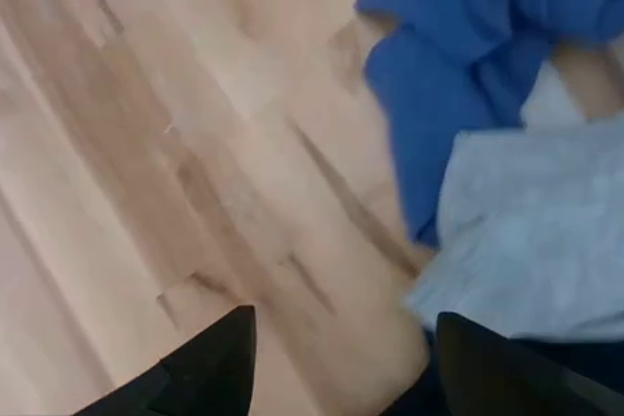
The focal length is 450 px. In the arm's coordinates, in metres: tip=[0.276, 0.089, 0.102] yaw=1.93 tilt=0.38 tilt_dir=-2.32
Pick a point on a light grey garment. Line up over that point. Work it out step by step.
Light grey garment: pixel (591, 216)
Going straight down, the gripper lands at: (368, 287)
Offset right in the picture ~ 0.074 m
Offset up in the picture ~ 0.030 m
Picture right, in the arm's axes = (cos(yaw), sin(yaw)) = (cos(1.93), sin(1.93)) = (-0.352, 0.936)
Picture up, in the arm's axes = (-sin(yaw), cos(yaw)) = (-0.936, -0.352)
Move = offset right * picture right + offset up * picture up = 0.074 * (-0.352, 0.936) + 0.030 * (-0.936, -0.352) = (-0.054, 0.059) m
Goal = tip + move = (0.276, 0.089) + (-0.054, 0.059) = (0.222, 0.148) m
Distance to move = sqrt((-0.054)**2 + 0.059**2) = 0.080 m
Lined up before the move (within 0.02 m)? 0.080 >= 0.02, so no
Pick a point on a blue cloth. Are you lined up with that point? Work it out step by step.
Blue cloth: pixel (450, 69)
Going straight down, the gripper lands at: (368, 287)
Offset right in the picture ~ 0.034 m
Offset up in the picture ~ 0.092 m
Picture right, in the arm's axes = (cos(yaw), sin(yaw)) = (cos(1.93), sin(1.93)) = (-0.352, 0.936)
Picture up, in the arm's axes = (-sin(yaw), cos(yaw)) = (-0.936, -0.352)
Move = offset right * picture right + offset up * picture up = 0.034 * (-0.352, 0.936) + 0.092 * (-0.936, -0.352) = (-0.098, -0.001) m
Goal = tip + move = (0.276, 0.089) + (-0.098, -0.001) = (0.178, 0.088) m
Distance to move = sqrt((-0.098)**2 + (-0.001)**2) = 0.098 m
Lined up (within 0.02 m)? 0.098 >= 0.02, so no
